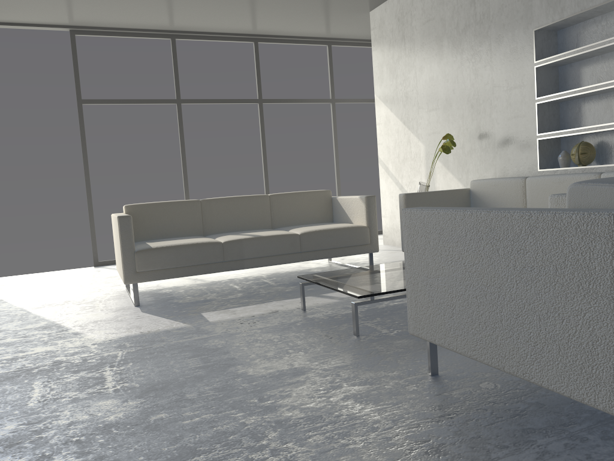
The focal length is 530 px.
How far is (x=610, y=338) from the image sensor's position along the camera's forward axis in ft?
3.68

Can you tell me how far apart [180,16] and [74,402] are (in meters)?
4.52

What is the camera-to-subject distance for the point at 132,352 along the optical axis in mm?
2409

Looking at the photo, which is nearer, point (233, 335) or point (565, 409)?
point (565, 409)

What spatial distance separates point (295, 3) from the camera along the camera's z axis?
5.26m

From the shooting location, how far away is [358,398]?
172 cm

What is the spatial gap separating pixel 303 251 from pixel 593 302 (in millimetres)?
2777

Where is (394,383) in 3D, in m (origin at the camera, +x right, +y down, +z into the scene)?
(0.30, 0.52, 1.82)

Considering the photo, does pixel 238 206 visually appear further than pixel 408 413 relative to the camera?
Yes

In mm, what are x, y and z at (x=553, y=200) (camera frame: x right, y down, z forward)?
(941, -114, 2034)

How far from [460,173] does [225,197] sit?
2.01m

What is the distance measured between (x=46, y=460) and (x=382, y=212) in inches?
186

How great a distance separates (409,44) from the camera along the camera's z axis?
5081 mm

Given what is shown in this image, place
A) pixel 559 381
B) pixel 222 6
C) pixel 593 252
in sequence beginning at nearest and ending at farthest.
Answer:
pixel 593 252 < pixel 559 381 < pixel 222 6

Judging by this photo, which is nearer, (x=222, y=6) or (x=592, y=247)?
(x=592, y=247)

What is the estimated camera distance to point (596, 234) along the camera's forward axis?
1.13 metres

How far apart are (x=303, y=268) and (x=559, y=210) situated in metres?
3.40

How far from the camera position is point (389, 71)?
17.8 feet

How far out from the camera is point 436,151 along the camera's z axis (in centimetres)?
485

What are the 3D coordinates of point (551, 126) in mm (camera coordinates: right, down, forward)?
(1752, -742, 3814)

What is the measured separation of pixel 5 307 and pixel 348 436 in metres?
3.17

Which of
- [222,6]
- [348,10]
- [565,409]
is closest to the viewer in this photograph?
[565,409]

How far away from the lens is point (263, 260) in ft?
12.3
